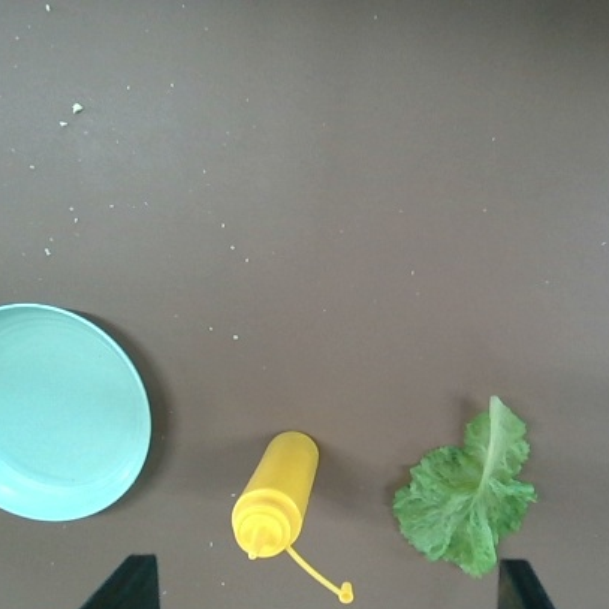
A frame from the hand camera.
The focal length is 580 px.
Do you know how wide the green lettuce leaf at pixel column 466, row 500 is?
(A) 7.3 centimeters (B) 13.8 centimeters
B
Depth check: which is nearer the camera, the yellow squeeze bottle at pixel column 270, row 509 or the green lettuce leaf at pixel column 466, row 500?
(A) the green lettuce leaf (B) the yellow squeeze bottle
B
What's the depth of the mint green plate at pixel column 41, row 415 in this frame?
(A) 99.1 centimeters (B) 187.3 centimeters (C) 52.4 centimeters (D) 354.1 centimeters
C
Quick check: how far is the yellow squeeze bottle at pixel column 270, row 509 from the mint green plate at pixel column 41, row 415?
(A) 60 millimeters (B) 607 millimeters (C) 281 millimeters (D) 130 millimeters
C
